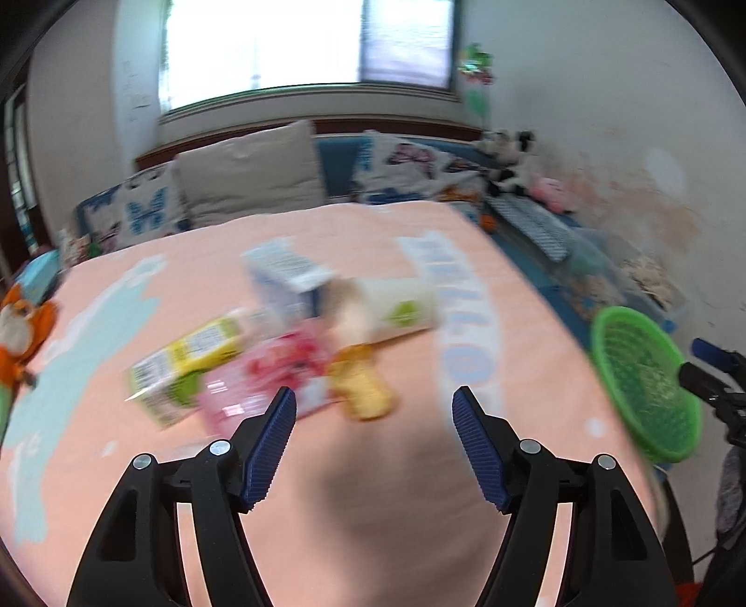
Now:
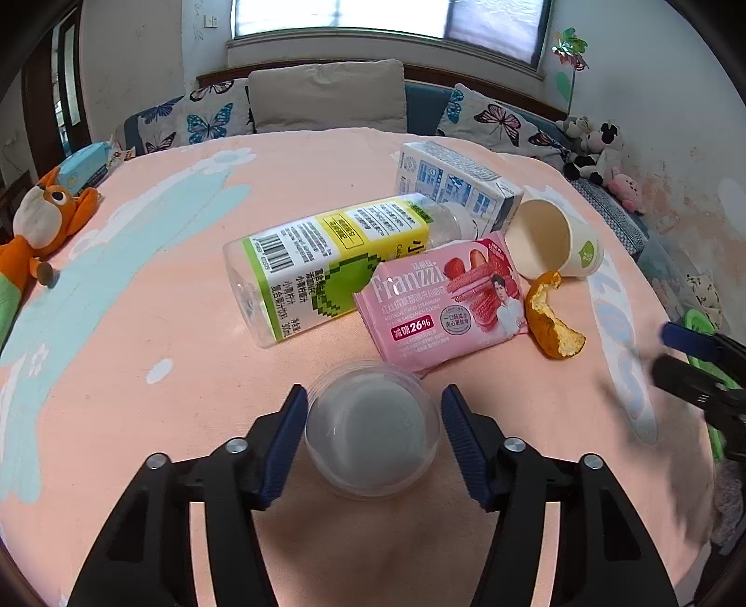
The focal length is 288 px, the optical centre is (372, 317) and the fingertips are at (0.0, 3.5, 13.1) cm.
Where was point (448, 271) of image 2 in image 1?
[251, 370]
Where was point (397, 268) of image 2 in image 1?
[216, 375]
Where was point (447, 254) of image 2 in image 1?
[253, 356]
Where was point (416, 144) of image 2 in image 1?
[256, 251]
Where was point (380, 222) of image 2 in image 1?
[204, 343]
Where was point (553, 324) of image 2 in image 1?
[351, 394]
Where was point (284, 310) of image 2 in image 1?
[157, 410]
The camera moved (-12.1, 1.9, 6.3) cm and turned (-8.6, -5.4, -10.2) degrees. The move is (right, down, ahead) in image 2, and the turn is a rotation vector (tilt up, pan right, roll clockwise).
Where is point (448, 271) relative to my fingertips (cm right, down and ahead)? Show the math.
Same point in image 1: (251, 370)
Lens distortion: too large to triangulate
Estimated depth ≈ 15.7 cm
Right of the camera ≈ 4.3 cm
Down from the camera ≈ -2.6 cm
From the fingertips = (right, down, depth) − fingertips = (4.3, -2.6, 15.7) − (0.0, 3.5, 13.1) = (4.3, -6.1, 2.6) cm
Would the fingertips close on that exact spot? no
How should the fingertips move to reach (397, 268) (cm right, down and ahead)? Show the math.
Same point in image 1: (216, 375)
Lens distortion: too large to triangulate
Estimated depth ≈ 14.9 cm
Right of the camera = (x − centre x) × depth ÷ focal length = (397 − 372) × 14.9 ÷ 288 = 1.3 cm
Down from the camera = (y − centre y) × depth ÷ focal length = (268 − 317) × 14.9 ÷ 288 = -2.5 cm
From the fingertips = (right, down, depth) − fingertips = (1.3, -2.5, 14.9) − (0.0, 3.5, 13.1) = (1.3, -6.0, 1.8) cm
Would the fingertips close on that exact spot? no
